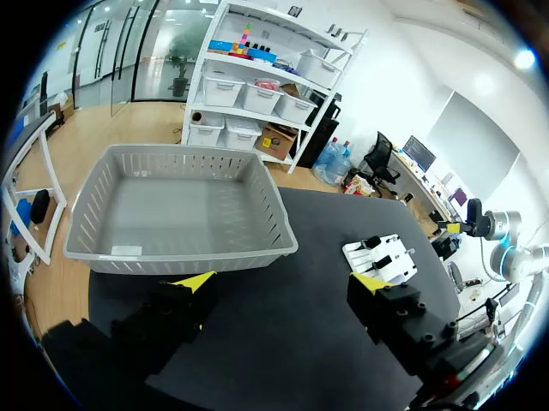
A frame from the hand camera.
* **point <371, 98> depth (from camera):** 190.5 cm.
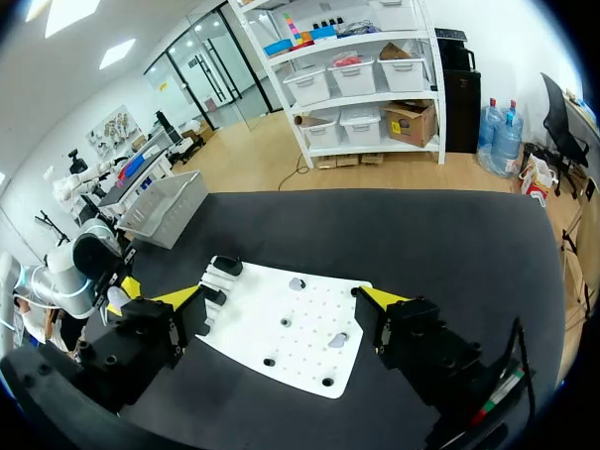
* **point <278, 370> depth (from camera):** 22.1 cm.
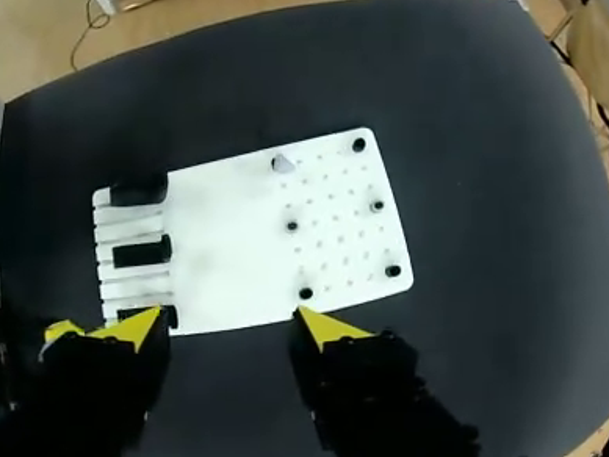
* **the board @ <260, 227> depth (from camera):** 29.7 cm.
